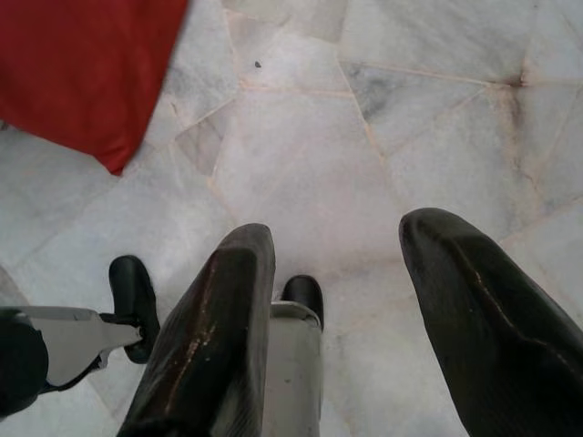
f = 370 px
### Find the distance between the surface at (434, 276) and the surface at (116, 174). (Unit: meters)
0.696 m.

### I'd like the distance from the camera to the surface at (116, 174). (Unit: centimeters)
67.3 cm.

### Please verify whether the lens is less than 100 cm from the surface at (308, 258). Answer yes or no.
Yes.

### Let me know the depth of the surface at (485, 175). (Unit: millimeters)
639 mm.

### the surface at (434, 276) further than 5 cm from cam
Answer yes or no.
Yes.

